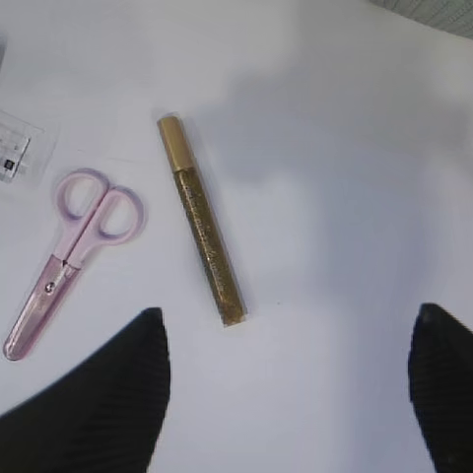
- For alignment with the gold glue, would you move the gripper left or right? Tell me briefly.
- The answer is left.
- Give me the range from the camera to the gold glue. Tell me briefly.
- The gold glue sits about 28.5 centimeters away.
